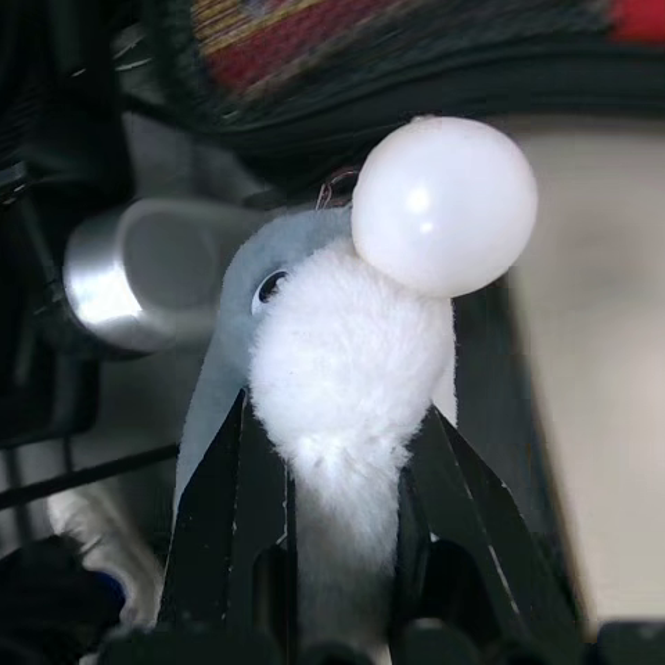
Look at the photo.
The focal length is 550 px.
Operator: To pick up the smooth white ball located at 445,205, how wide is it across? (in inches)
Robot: 0.9 inches.
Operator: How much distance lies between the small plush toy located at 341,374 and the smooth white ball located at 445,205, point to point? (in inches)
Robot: 0.9 inches.
